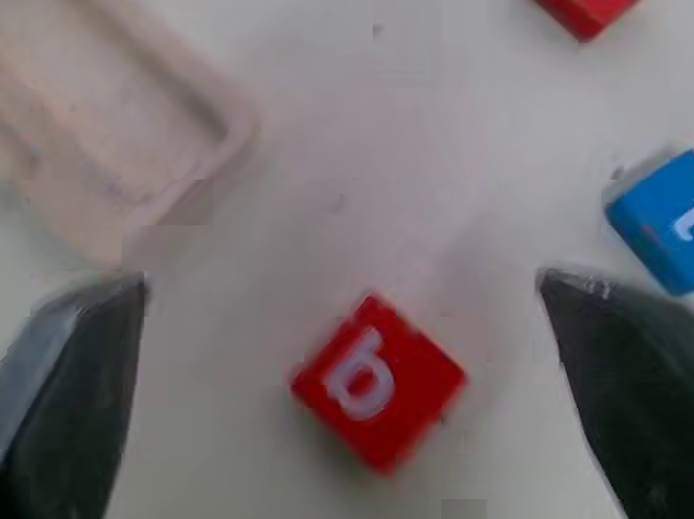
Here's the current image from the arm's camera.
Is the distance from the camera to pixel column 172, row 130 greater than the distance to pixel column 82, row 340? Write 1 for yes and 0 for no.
1
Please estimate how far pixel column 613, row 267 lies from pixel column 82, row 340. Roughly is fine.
roughly 127 millimetres
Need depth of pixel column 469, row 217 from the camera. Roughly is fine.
roughly 147 millimetres
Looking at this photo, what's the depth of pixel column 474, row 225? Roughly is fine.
roughly 146 millimetres
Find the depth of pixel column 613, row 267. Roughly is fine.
roughly 146 millimetres
